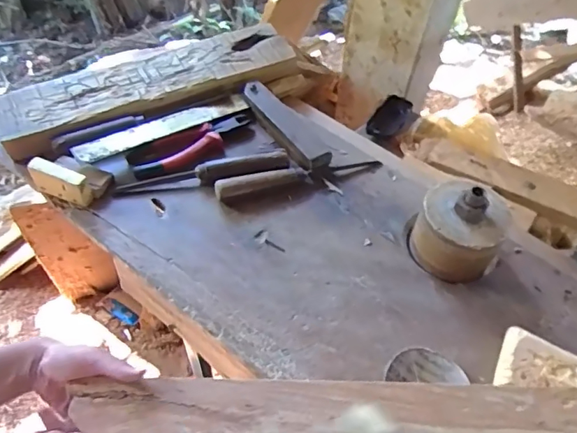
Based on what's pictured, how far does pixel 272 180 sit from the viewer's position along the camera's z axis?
678 mm

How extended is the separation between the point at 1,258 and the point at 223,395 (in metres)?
1.516

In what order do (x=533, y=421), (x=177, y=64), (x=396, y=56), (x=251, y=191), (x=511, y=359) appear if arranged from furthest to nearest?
(x=396, y=56), (x=177, y=64), (x=251, y=191), (x=511, y=359), (x=533, y=421)

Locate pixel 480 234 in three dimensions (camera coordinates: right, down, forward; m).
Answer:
(0.218, 0.020, 0.568)

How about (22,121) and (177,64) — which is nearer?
(22,121)

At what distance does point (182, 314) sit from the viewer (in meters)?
0.590

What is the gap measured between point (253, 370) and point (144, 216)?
257 millimetres

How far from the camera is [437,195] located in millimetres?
603

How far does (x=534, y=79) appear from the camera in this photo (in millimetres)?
2358

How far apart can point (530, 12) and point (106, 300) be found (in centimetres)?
169.3

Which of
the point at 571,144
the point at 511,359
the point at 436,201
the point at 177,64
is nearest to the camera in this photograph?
the point at 511,359

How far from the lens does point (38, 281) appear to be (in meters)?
1.593

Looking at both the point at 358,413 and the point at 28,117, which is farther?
the point at 28,117

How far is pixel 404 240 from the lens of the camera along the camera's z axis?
65.0 cm

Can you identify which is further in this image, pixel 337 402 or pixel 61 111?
pixel 61 111

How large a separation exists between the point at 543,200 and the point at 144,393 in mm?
605

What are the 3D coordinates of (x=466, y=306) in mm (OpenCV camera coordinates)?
(210, 106, 591)

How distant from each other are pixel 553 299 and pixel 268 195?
1.227 ft

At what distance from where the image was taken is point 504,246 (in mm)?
635

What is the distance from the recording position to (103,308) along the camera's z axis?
141.5 cm

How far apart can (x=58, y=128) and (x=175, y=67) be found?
0.209m

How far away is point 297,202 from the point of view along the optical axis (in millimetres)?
680

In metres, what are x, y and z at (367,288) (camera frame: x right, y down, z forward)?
(0.095, 0.087, 0.600)
